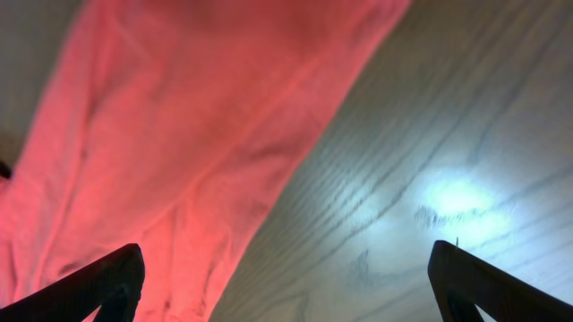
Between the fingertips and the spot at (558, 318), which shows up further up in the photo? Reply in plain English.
In the photo, the fingertips appear further up.
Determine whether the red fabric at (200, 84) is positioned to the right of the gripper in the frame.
no
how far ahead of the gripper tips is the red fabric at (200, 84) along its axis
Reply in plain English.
Along the gripper's pointing direction, the red fabric at (200, 84) lies ahead of the fingertips by 136 millimeters.
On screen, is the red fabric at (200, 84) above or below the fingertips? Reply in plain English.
In the camera image, the red fabric at (200, 84) is above the fingertips.
